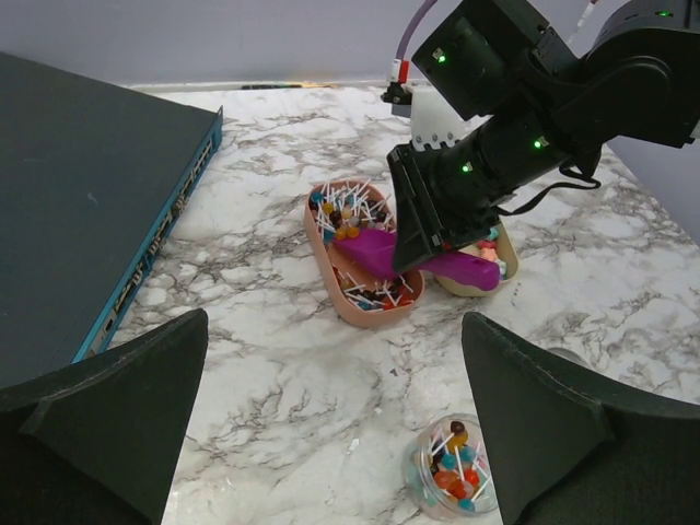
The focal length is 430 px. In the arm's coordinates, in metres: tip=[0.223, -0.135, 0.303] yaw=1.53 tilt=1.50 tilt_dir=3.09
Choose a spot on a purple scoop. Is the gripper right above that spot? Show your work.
Purple scoop: pixel (370, 251)
Going straight down, the gripper lands at: (280, 476)
Offset right in the image ~ 0.076 m
Offset up in the image ~ 0.230 m
Image right, in the arm's axes = (cos(yaw), sin(yaw)) = (cos(1.53), sin(1.53)) = (0.041, 0.999)
Image up, in the arm's axes = (-sin(yaw), cos(yaw)) = (-0.999, 0.041)
Move = offset right * image right + offset up * image up = 0.076 * (0.041, 0.999) + 0.230 * (-0.999, 0.041) = (-0.227, 0.085) m
Goal = tip + move = (0.223, -0.135) + (-0.227, 0.085) = (-0.004, -0.050) m
Length of the move = sqrt((-0.227)**2 + 0.085**2) = 0.242 m
Lined up (within 0.02 m)? 0.242 >= 0.02, so no
